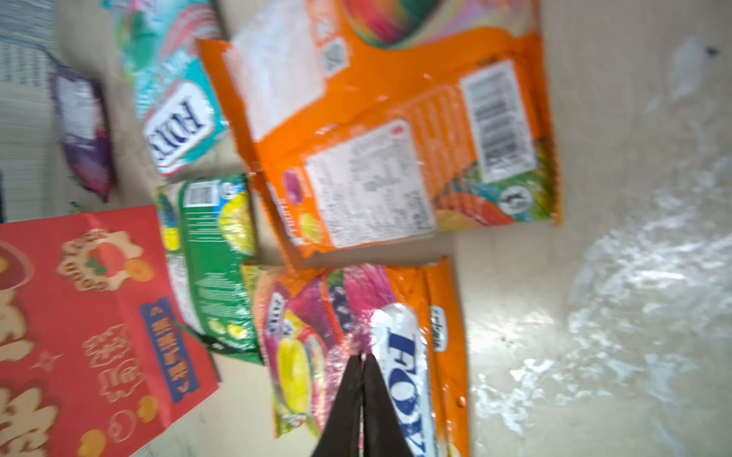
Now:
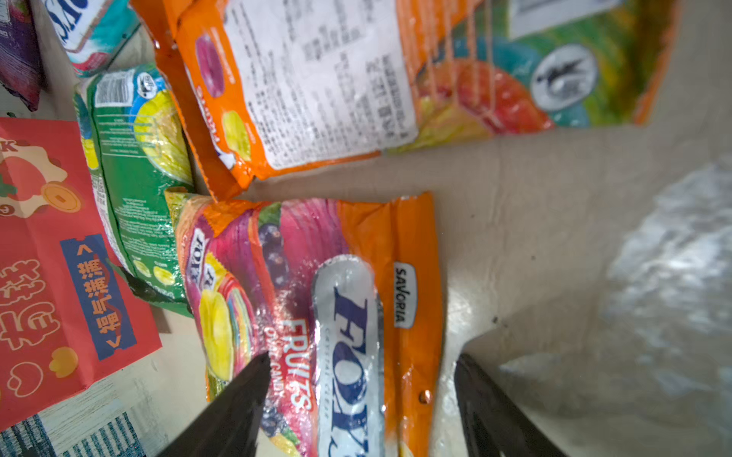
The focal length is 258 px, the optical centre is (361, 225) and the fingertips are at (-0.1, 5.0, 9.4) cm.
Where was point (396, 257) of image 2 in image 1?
[430, 302]
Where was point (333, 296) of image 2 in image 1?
[386, 334]
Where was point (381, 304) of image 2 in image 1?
[424, 336]
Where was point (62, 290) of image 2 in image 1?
[143, 347]
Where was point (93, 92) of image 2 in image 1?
[183, 196]
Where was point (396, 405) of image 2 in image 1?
[441, 412]
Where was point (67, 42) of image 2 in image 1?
[162, 161]
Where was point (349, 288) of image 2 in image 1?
[399, 327]
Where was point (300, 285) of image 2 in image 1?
[363, 328]
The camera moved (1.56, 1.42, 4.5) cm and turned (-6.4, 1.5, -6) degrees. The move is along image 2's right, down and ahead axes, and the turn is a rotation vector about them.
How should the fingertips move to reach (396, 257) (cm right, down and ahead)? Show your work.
In image 1: (430, 302)
Lens distortion: small, but non-square pixels can throw off triangulation
Depth by eye ≈ 8.6 cm
Right of the camera = (x - centre x) × depth / focal length = (396 - 361) × 8.6 / 258 = 1.2 cm
Down from the camera = (y - centre y) × depth / focal length = (257 - 225) × 8.6 / 258 = 1.1 cm
Offset = (right, down, depth) - fingertips = (1.2, 1.1, 8.6) - (-0.1, 5.0, 9.4) = (1.3, -3.9, -0.8) cm
Between the fingers? no
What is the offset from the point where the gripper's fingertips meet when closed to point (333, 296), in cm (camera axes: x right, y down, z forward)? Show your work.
In image 1: (386, 334)
Lens distortion: small
Without the rotation = (386, 334) rotated by (6.4, -1.5, 6) degrees = (369, 303)
Parallax in x = 369 - 333 = 36 px
Pixels from centre = 369 - 361 = 8 px
Depth = (focal length × move right - pixels from centre × move ahead) / parallax = (258 × 1.56 - 8 × 4.5) / 36 = (402.48 - 36) / 36 = 366.48 / 36 = 10.2 cm
Right of the camera ≈ -1.1 cm
Down from the camera ≈ 2.6 cm
Offset = (right, down, depth) - fingertips = (-1.1, 2.6, 10.2) - (-0.1, 5.0, 9.4) = (-1.0, -2.4, 0.8) cm
Between the fingers? no
